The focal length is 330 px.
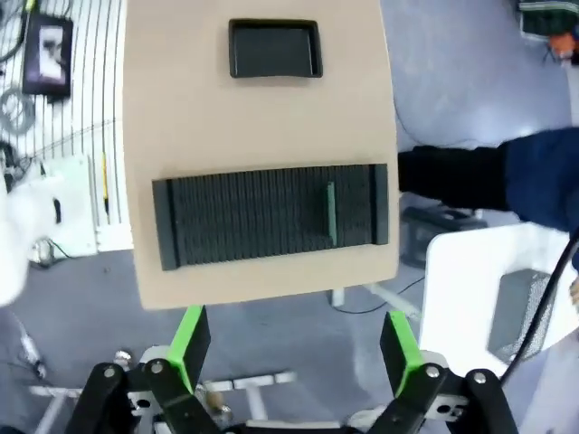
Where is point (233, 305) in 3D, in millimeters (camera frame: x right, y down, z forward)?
(-285, 408, 1621)

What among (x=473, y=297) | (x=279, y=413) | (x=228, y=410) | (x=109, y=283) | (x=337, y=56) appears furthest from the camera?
(x=279, y=413)

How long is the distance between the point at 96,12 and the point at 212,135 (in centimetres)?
53.3

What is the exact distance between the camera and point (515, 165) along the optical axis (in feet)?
2.609

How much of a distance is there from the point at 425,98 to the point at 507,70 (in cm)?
92.6

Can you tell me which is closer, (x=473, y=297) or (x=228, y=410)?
(x=473, y=297)

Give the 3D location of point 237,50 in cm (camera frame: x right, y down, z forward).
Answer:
(-10.8, -36.8, 60.2)

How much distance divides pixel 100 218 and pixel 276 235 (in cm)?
44.0

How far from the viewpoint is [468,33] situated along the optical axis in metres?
1.680

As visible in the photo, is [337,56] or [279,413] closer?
[337,56]

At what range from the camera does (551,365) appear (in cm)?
254.9

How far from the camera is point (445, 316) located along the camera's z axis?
84.6 centimetres

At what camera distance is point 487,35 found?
1.722 m

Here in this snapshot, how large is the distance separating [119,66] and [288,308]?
4.577 feet

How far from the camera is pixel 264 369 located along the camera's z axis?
5.624 feet

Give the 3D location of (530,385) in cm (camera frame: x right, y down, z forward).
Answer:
(263.9, 174.3, 250.5)

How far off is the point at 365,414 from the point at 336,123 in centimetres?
202.2

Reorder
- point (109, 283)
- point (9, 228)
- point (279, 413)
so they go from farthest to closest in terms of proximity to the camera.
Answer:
1. point (279, 413)
2. point (109, 283)
3. point (9, 228)

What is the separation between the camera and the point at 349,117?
682 millimetres

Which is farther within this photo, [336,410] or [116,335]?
[336,410]

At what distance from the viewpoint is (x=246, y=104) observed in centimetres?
62.6

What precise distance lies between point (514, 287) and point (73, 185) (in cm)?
132.7

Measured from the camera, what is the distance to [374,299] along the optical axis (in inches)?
71.43
